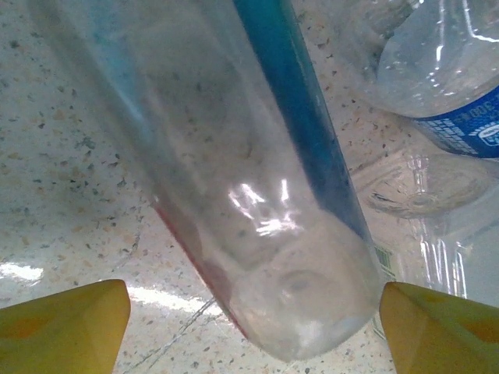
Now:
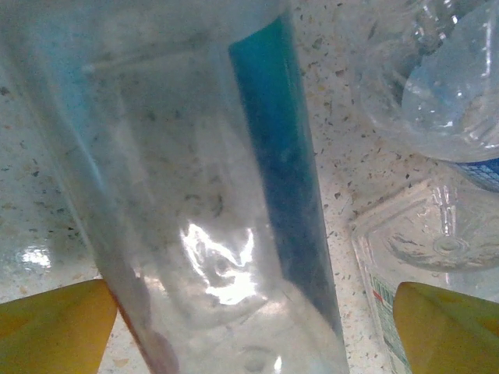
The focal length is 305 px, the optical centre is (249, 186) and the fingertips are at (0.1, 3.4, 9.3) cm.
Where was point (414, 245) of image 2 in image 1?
[391, 202]
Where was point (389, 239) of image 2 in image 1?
[370, 199]
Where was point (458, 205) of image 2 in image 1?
[429, 168]
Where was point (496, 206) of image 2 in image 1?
[460, 165]
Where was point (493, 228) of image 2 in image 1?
[458, 183]
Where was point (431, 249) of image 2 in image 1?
[406, 205]
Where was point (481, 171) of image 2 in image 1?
[445, 126]
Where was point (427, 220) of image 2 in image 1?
[402, 182]
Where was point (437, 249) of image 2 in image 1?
[411, 205]
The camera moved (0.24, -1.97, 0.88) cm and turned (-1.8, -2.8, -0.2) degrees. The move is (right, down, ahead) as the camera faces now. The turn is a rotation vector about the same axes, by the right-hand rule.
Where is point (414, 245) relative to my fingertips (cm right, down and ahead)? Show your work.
Match in image 1: (391, 202)
Lens distortion: small
Without the rotation = (391, 202) rotated by (1.8, 2.8, 0.2) degrees = (409, 193)
Shift in y = 193 - 245 = -52 px
Pixels from centre = 193 - 186 = 7 px
Depth = (focal length · move down - pixels from centre · move ahead) / shift = (305 · (-1.97) - 7 · 0.88) / (-52) = (-600.85 - 6.16) / (-52) = -607.01 / (-52) = 11.7 cm
Right of the camera = (x - centre x) · depth / focal length = (414 - 249) · 11.7 / 305 = 6.3 cm
Down from the camera = (y - centre y) · depth / focal length = (245 - 186) · 11.7 / 305 = 2.3 cm
Offset = (right, down, depth) - fingertips = (6.3, 2.3, 11.7) - (0.1, 3.4, 9.3) = (6.2, -1.1, 2.4) cm
Between the fingers? no
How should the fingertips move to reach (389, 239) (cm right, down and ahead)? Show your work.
Match in image 1: (370, 199)
Lens distortion: small
Without the rotation = (370, 199) rotated by (1.8, 2.8, 0.2) degrees = (387, 190)
Shift in y = 190 - 239 = -49 px
Pixels from centre = 190 - 186 = 4 px
Depth = (focal length · move down - pixels from centre · move ahead) / shift = (305 · (-1.97) - 4 · 0.88) / (-49) = (-600.85 - 3.52) / (-49) = -604.37 / (-49) = 12.3 cm
Right of the camera = (x - centre x) · depth / focal length = (389 - 249) · 12.3 / 305 = 5.6 cm
Down from the camera = (y - centre y) · depth / focal length = (239 - 186) · 12.3 / 305 = 2.1 cm
Offset = (right, down, depth) - fingertips = (5.6, 2.1, 12.3) - (0.1, 3.4, 9.3) = (5.5, -1.3, 3.0) cm
Between the fingers? no
